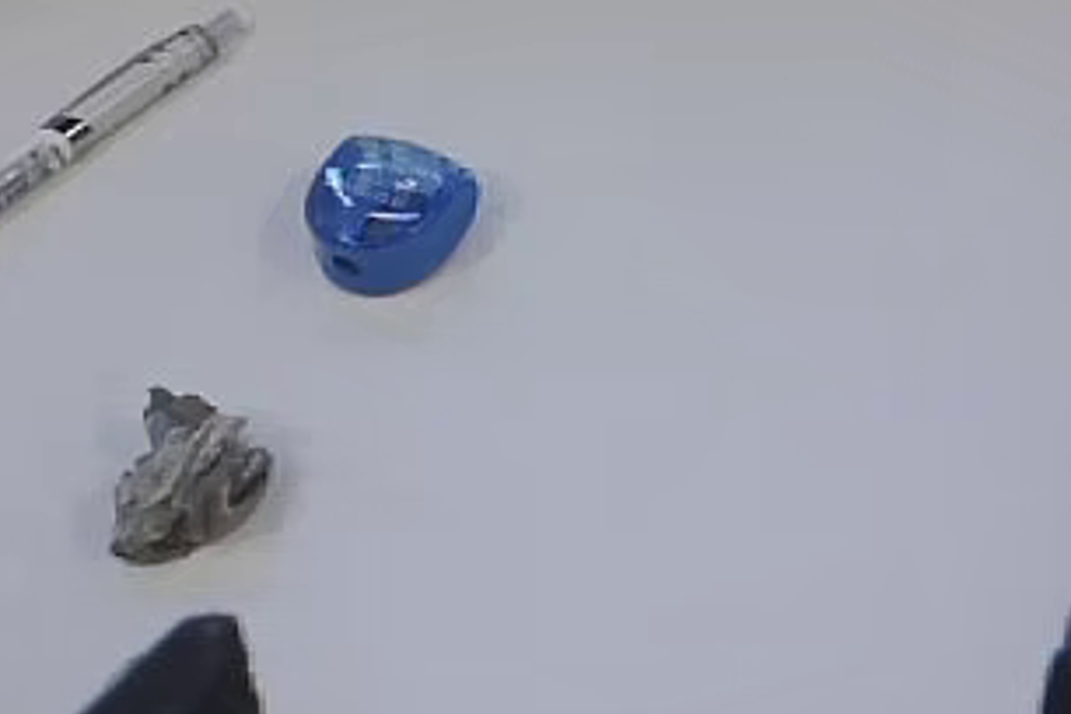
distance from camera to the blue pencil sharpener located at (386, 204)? The camera is 41.4 cm from the blue pencil sharpener located at (386, 204).
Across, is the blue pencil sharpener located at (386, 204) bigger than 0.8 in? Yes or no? yes
